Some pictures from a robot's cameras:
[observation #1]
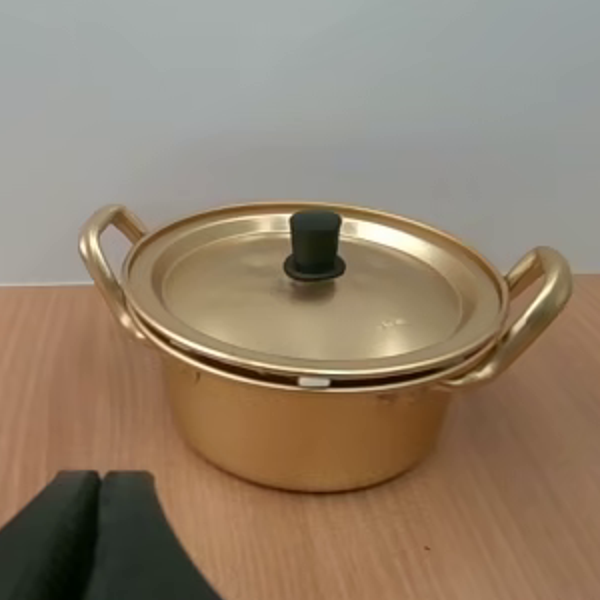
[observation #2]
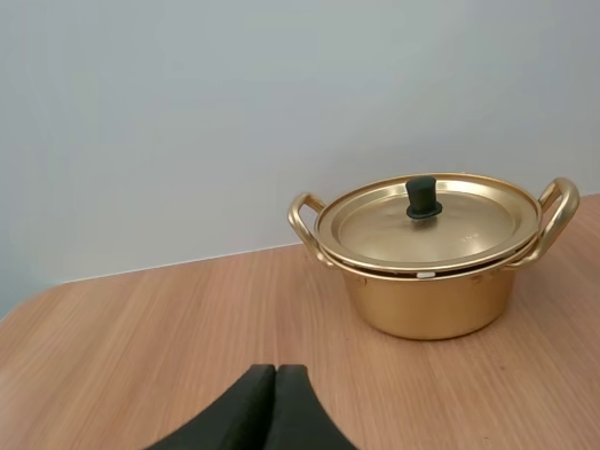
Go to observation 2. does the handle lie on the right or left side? right
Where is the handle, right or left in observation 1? left
